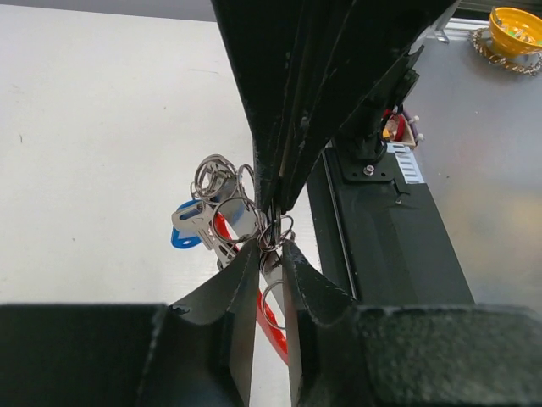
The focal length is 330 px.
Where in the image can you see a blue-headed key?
[183, 237]

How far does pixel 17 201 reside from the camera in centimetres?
35.2

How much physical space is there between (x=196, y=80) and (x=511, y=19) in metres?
0.630

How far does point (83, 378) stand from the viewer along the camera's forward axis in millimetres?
30

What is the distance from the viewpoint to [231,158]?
42.6 cm

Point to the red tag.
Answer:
(273, 331)

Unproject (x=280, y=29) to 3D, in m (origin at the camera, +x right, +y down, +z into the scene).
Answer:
(0.002, -0.036, 0.067)

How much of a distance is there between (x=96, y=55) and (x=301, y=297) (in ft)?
1.805

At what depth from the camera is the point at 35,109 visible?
42.1cm

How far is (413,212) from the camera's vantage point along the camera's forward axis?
16.45 inches

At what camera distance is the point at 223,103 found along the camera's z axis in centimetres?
47.6

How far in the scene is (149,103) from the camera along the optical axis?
0.456 meters

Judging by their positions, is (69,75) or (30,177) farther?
(69,75)

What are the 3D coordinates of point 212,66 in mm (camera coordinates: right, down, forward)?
(-95, -221, 515)

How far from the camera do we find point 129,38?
524mm

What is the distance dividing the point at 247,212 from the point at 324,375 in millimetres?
115

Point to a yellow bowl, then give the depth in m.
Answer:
(513, 30), 0.641 m

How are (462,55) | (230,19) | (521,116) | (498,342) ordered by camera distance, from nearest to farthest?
(498,342)
(230,19)
(521,116)
(462,55)

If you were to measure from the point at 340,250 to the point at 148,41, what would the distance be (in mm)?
444

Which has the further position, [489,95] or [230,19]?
[489,95]
